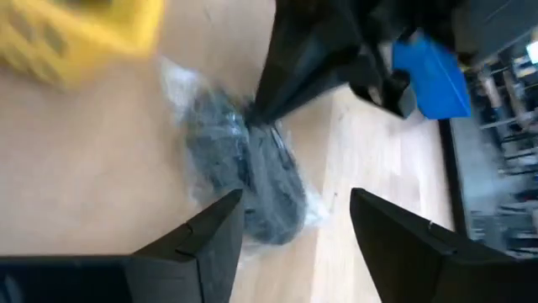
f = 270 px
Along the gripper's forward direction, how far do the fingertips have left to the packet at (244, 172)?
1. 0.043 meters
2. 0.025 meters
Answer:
1
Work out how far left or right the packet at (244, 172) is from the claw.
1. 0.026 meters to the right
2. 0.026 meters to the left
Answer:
2
